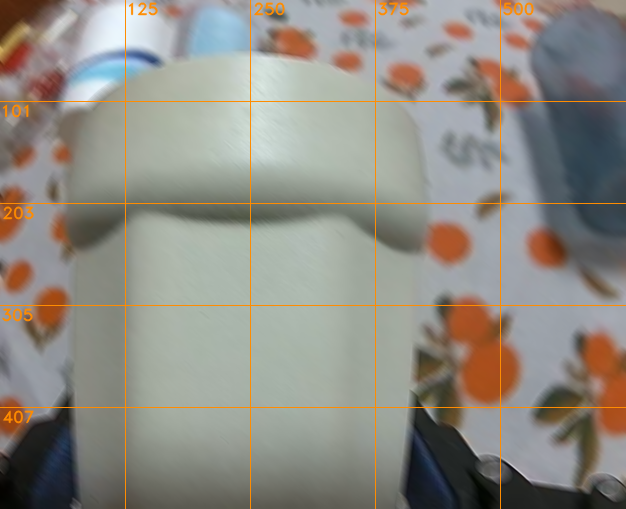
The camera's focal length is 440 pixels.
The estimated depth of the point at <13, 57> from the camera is 22.8 cm.
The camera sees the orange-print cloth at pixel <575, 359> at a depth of 15.6 cm.
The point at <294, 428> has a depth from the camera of 6.3 cm.
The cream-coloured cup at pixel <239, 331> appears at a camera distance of 6.5 cm.
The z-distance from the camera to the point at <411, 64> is 24.9 cm.
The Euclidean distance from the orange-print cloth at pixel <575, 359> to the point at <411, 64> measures 18.9 cm.
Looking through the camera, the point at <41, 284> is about 20.2 cm away.
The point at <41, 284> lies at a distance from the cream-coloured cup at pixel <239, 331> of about 19.1 cm.
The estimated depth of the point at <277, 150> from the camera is 6.8 cm.
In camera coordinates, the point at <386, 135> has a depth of 7.9 cm.
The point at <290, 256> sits 6.8 cm from the camera.
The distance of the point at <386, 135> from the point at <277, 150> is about 2.3 cm.
